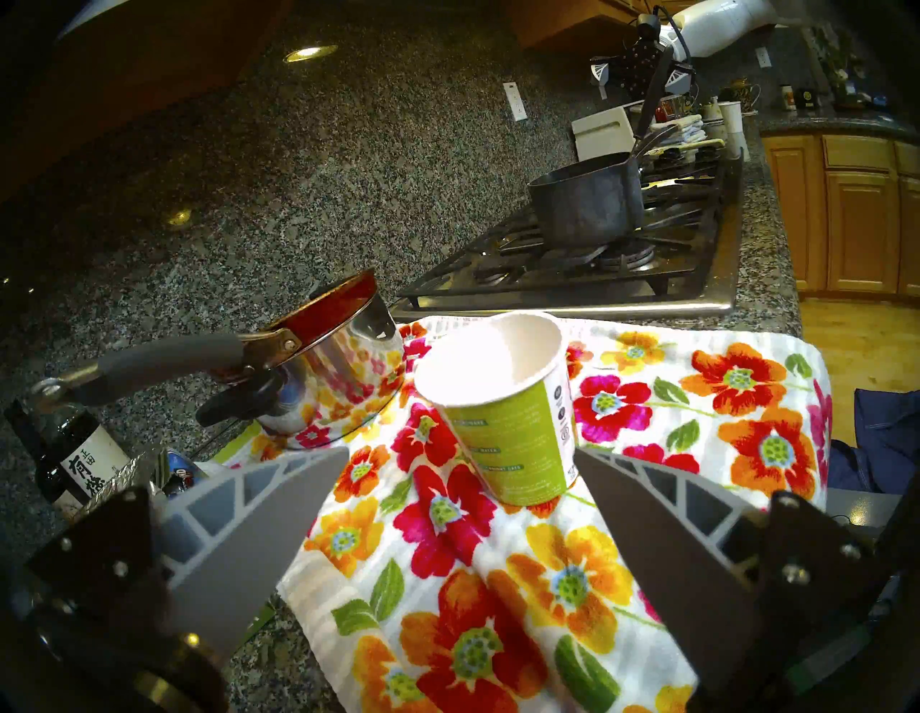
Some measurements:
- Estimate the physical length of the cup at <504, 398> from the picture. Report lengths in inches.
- approximately 4.5 inches
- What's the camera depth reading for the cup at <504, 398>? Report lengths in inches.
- approximately 6.1 inches
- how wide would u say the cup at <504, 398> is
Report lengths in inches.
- approximately 2.6 inches
